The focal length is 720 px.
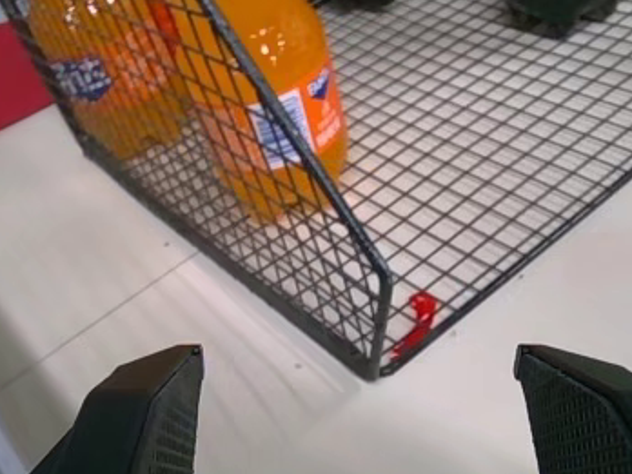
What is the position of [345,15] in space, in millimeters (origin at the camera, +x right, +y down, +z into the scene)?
(18, -136, 460)

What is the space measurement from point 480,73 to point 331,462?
0.769ft

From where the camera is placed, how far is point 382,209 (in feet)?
1.051

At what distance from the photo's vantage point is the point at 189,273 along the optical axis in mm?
319

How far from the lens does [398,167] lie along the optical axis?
34.0 cm

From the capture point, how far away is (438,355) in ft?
0.832

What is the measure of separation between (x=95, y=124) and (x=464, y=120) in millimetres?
188

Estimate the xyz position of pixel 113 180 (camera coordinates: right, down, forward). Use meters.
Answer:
(-0.109, -0.030, 0.389)

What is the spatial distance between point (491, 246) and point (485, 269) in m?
0.015

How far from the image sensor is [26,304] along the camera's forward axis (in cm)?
32.9

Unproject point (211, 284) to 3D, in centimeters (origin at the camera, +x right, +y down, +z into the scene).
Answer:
(-4.5, 2.1, 31.0)

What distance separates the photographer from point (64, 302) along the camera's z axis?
1.064 feet

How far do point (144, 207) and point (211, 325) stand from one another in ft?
0.325

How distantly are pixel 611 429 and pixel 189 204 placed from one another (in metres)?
0.289

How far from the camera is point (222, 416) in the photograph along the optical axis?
25.4 cm

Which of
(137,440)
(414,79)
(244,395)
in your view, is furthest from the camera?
(414,79)

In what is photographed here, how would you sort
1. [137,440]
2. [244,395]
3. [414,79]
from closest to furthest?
[137,440] < [244,395] < [414,79]

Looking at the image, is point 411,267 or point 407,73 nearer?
point 411,267

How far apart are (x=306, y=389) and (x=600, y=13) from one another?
10.49 inches

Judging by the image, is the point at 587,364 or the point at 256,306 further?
the point at 256,306

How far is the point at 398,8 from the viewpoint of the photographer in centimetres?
45.6

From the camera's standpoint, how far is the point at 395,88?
0.392 meters
